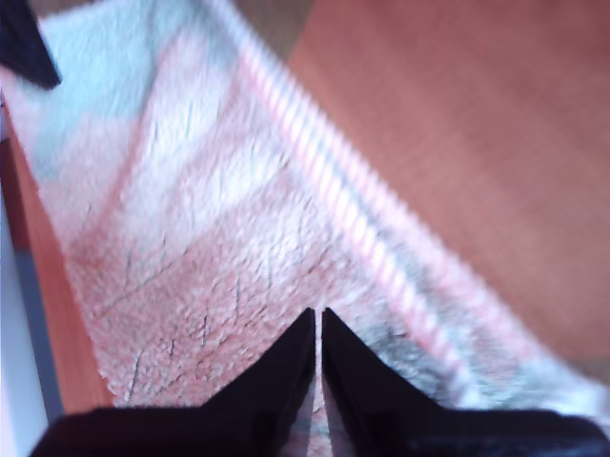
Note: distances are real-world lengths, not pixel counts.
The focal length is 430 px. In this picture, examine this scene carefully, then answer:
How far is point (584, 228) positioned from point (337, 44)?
0.130m

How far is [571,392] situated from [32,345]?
23.6cm

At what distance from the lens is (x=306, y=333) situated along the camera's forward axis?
0.110 m

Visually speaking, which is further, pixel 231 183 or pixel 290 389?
pixel 231 183

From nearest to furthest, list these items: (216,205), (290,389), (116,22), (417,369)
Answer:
(290,389) < (417,369) < (216,205) < (116,22)

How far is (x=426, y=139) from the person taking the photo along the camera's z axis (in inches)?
6.99

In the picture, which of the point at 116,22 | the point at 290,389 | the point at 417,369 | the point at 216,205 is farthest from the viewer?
the point at 116,22

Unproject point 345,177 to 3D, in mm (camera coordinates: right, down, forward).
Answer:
(14, -22, 179)

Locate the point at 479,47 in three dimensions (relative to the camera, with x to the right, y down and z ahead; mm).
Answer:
(71, -77, 182)

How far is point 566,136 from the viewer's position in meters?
0.162

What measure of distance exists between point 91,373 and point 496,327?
0.568 ft

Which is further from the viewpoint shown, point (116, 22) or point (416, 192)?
point (116, 22)

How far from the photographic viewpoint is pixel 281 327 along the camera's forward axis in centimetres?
17.1

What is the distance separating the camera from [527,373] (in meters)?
0.146

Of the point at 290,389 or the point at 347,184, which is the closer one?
the point at 290,389

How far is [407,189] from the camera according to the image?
17.4cm

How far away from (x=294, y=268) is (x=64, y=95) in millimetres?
169

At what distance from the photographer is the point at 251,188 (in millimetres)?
188

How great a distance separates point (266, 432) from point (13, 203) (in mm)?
239

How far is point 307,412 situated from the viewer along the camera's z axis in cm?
10.8

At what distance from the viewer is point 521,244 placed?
0.157 meters

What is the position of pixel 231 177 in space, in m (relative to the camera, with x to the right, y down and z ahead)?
(-0.036, -0.024, 0.193)
